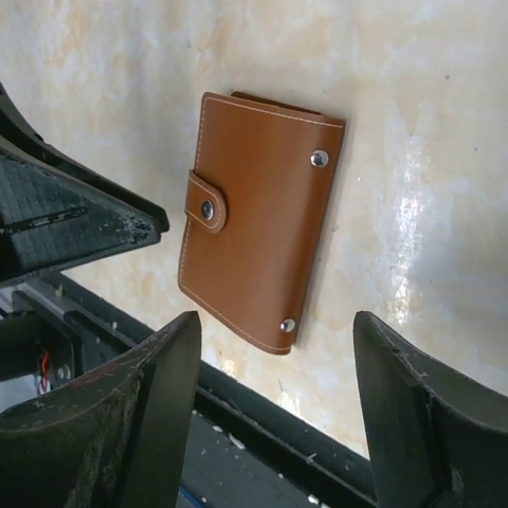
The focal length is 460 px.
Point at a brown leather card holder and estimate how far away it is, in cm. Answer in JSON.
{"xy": [268, 147], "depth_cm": 18.9}
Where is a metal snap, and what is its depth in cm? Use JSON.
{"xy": [318, 158], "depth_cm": 17.7}
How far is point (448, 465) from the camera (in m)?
0.066
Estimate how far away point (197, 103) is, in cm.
24.6
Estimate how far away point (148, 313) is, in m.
0.315
